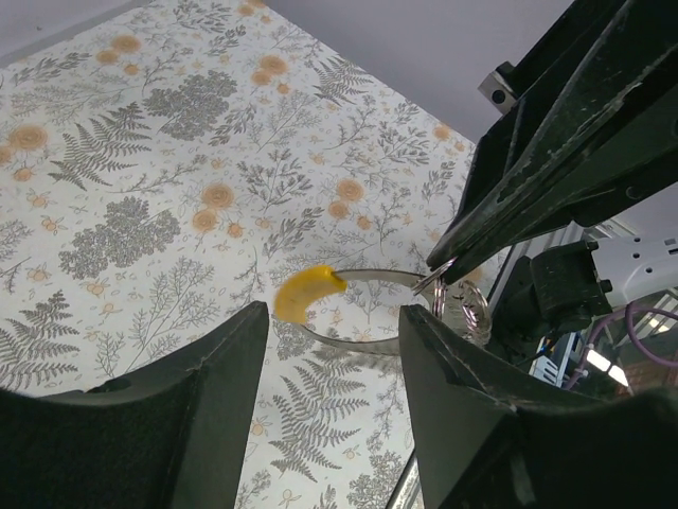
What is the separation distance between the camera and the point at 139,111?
1.843 ft

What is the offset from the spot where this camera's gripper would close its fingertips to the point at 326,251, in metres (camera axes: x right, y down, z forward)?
(-0.015, -0.029, 0.385)

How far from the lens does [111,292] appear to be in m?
0.44

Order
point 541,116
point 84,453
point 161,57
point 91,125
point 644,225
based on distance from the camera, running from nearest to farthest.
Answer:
point 84,453 → point 541,116 → point 91,125 → point 161,57 → point 644,225

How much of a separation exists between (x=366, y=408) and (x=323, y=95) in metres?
0.48

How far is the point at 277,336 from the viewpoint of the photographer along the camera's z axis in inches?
18.33

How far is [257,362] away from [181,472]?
6.4 cm

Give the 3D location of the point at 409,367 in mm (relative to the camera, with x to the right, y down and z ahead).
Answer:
(22, 35, 135)

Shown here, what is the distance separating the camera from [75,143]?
0.51 meters

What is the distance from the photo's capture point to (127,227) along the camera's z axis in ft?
1.58

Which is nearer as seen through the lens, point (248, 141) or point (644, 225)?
point (248, 141)

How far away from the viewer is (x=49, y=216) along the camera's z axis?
18.22 inches

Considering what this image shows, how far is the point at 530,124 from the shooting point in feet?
0.48

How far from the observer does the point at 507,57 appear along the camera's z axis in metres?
0.64

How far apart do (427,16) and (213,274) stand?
529 millimetres

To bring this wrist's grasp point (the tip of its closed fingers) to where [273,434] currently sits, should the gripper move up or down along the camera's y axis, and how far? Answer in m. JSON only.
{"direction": "down", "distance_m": 0.159}

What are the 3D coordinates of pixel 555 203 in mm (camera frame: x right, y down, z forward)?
(65, -17, 124)

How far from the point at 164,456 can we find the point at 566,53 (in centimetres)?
16.8

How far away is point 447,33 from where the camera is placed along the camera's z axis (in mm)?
658

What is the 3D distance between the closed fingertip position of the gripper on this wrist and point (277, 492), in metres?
0.33

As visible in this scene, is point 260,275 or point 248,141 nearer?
point 260,275

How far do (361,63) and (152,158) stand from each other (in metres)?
0.44

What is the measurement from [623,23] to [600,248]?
1.232ft

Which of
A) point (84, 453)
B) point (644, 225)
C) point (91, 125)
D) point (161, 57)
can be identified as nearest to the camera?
point (84, 453)

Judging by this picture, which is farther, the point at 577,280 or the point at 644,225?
the point at 644,225

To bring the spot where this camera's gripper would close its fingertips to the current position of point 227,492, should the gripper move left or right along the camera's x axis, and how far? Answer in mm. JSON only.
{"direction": "left", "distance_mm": 24}

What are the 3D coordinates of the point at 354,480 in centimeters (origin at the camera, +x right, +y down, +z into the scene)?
(1.3, 22.5, 41.7)
